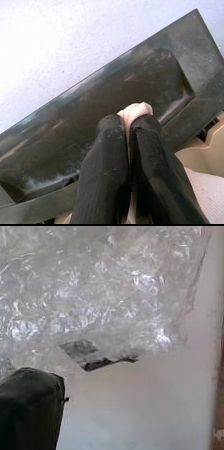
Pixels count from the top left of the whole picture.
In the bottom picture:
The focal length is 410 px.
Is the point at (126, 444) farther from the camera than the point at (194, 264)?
yes

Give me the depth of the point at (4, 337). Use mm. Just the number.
208

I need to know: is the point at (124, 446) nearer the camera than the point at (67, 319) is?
no

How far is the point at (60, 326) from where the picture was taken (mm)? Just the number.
204

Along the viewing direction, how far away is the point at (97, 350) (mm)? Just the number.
220

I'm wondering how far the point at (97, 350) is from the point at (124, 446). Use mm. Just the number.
401

